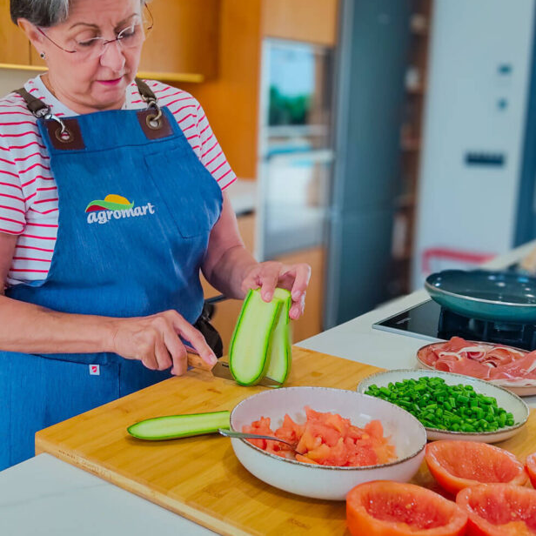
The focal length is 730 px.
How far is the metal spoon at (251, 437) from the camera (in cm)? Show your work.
Opposite edges: (218, 430), (295, 445)
True span across the view: about 8.7 cm
Span in pixels = sqrt((295 - 218)^2 + (445 - 430)^2) = 78 px
Distance from the camera = focal length * true span / span in pixels = 730 * 8.7 / 78 = 81.4 cm
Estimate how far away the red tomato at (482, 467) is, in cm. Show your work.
Opposite edges: (429, 472), (517, 458)
True span across the view: about 9.9 cm
Span in pixels = sqrt((517 - 429)^2 + (472 - 458)^2) = 89 px
Distance from the camera = focal length * true span / span in pixels = 730 * 9.9 / 89 = 81.2 cm
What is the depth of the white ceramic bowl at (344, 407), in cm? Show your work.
Opposite edges: (230, 442), (427, 442)
True span across the view: about 22.3 cm
Span in pixels = 427 - 230 = 197 px
Distance from the camera = focal length * true span / span in pixels = 730 * 22.3 / 197 = 82.6 cm
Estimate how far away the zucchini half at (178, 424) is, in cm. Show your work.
Opposite edges: (126, 431), (229, 423)
True span across the view: about 12.7 cm
Span in pixels = sqrt((229 - 126)^2 + (431 - 423)^2) = 103 px
Distance from the camera = focal length * true span / span in pixels = 730 * 12.7 / 103 = 90.0 cm
